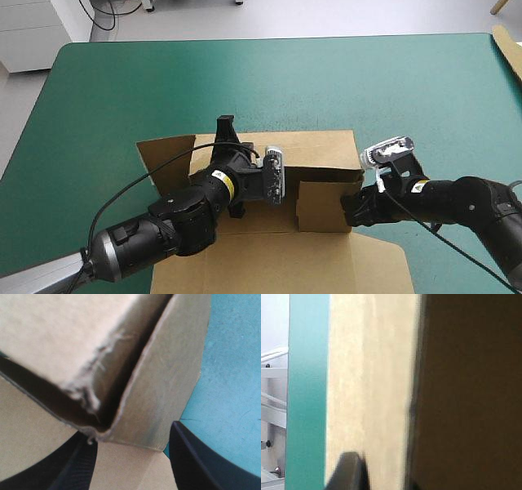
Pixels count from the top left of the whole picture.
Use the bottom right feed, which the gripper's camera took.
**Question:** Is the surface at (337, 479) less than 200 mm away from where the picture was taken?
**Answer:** Yep.

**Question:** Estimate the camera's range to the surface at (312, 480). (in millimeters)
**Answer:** About 538 mm.

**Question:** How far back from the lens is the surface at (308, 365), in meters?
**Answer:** About 0.527 m.

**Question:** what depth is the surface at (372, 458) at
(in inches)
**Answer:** About 3.6 in.

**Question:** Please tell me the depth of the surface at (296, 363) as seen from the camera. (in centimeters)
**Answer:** About 55.6 cm.

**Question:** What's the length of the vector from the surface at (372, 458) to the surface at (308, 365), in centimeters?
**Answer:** About 45.3 cm.

